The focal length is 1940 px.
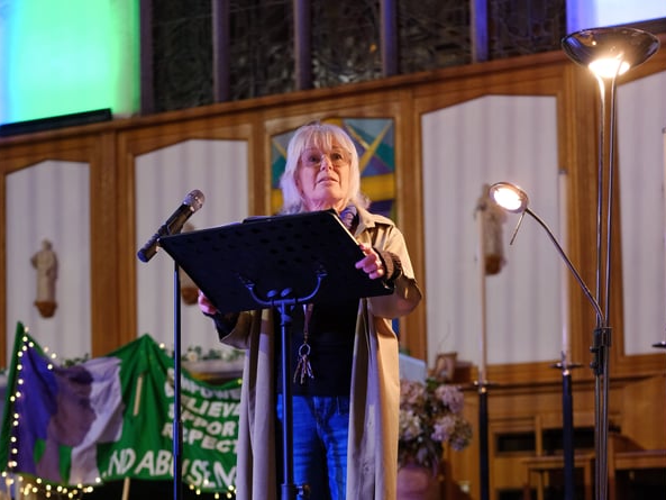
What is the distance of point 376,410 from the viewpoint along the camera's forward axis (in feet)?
15.2

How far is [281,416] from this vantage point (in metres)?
4.80

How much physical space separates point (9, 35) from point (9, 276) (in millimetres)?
1579

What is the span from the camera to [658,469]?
8.68 metres

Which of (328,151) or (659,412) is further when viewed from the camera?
(659,412)

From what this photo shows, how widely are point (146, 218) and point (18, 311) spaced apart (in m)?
1.02

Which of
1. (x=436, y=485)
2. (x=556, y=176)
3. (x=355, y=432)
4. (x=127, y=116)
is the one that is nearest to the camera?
(x=355, y=432)

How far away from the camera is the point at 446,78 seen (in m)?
10.1

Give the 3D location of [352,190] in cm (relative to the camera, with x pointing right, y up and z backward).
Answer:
(5, 15, -504)

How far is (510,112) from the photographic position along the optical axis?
32.1 feet

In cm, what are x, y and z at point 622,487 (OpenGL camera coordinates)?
(127, -104, -851)

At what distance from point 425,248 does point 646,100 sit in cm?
141

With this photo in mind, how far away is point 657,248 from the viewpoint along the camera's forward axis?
9.12 metres

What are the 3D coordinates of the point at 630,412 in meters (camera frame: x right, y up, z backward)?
(1.38, -0.76, -9.02)

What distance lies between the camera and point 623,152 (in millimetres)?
9321

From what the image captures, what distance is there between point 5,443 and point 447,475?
2.19m

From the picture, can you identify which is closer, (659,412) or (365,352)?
(365,352)

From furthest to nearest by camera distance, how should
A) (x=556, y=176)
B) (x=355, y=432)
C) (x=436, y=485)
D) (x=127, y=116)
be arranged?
(x=127, y=116) > (x=556, y=176) > (x=436, y=485) > (x=355, y=432)

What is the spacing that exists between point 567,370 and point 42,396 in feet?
8.22

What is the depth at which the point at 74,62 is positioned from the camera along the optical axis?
11676 millimetres

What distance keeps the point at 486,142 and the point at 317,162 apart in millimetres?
4931

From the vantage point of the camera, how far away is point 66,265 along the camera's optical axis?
1133cm

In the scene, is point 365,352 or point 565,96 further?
point 565,96
